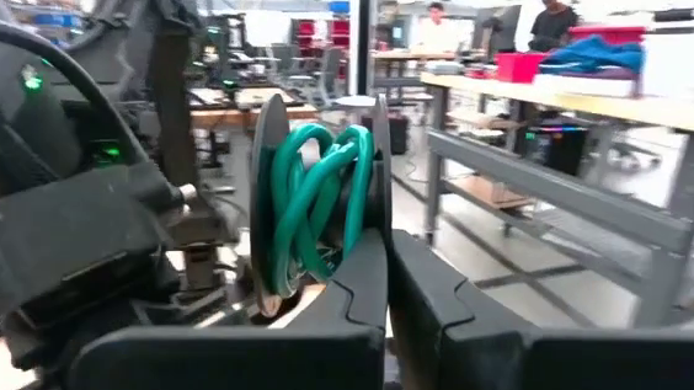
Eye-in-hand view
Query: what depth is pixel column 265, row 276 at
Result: 108 millimeters
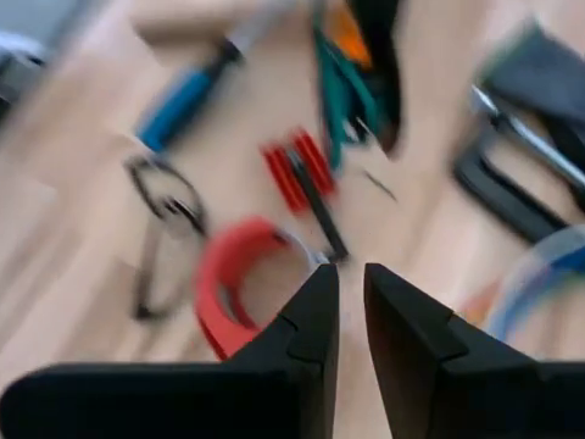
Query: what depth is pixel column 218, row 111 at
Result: 386 millimeters
